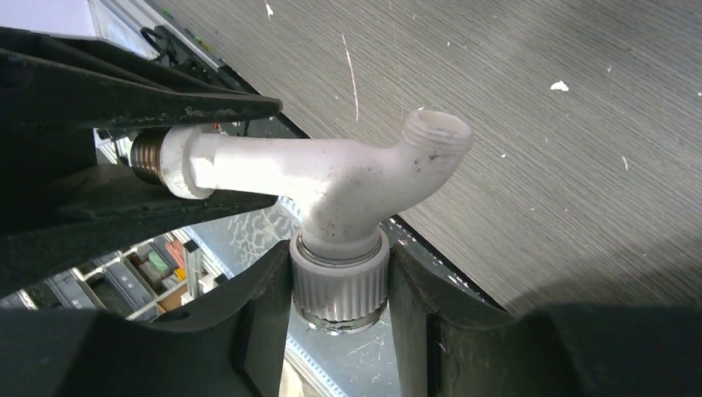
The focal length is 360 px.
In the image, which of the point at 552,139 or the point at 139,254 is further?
the point at 139,254

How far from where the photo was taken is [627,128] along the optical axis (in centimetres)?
22.1

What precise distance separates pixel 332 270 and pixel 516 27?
0.212 metres

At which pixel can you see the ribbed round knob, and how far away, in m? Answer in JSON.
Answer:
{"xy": [340, 281], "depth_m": 0.118}

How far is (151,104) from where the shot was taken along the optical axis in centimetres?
10.7

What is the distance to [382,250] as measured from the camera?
124mm

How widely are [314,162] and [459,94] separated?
0.209 meters

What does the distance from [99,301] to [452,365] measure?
401.9 cm

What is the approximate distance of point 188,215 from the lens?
0.411 feet

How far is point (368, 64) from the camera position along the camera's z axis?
317 mm

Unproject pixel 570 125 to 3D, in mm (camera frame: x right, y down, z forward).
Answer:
(151, -52, 239)

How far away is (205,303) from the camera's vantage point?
0.080m

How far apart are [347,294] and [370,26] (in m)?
0.253

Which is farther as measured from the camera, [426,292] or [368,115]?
[368,115]

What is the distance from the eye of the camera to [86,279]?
327.3cm

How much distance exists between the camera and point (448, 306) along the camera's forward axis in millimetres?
78

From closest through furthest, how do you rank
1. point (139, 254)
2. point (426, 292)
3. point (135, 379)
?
1. point (135, 379)
2. point (426, 292)
3. point (139, 254)

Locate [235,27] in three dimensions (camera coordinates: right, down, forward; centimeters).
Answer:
(-12.7, -20.0, 40.6)
